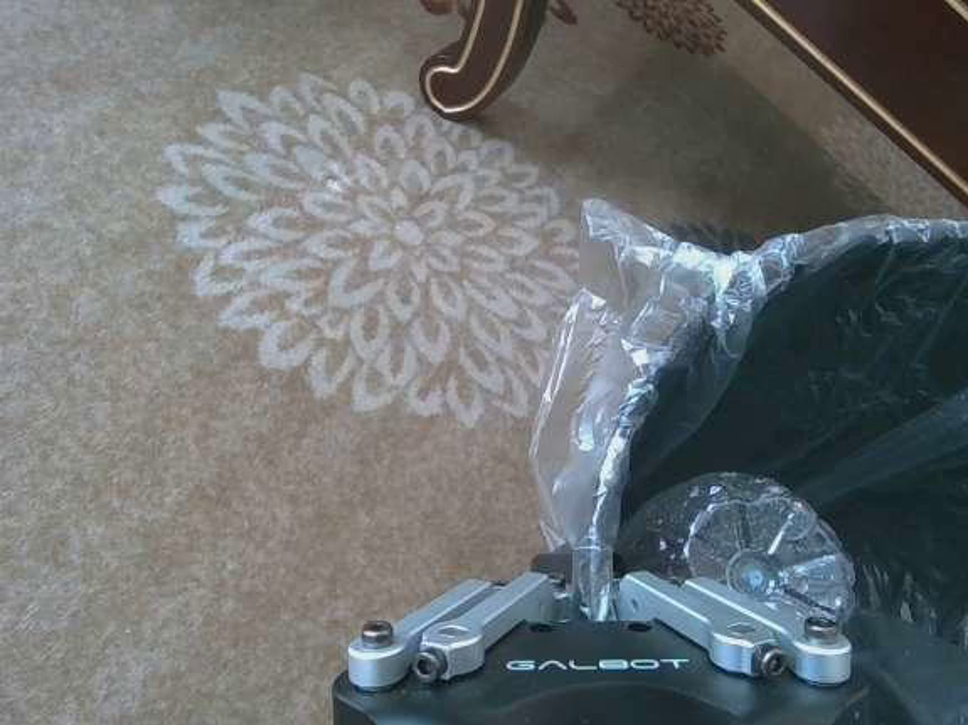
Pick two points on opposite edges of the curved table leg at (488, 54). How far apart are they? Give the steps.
Physical span ≈ 6.9 cm
Opposite edges: (464, 35), (515, 75)
Apparent span = √((515 − 464)² + (75 − 35)²) = 65 px
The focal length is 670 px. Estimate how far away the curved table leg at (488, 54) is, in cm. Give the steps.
Distance = focal length × physical span ÷ apparent span = 670 × 6.9 ÷ 65 = 71.1 cm
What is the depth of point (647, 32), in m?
1.135
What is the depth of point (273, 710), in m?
0.458
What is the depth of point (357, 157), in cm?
71.5
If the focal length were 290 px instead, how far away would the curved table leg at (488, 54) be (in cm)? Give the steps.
Distance = focal length × physical span ÷ apparent span = 290 × 6.9 ÷ 65 = 30.8 cm
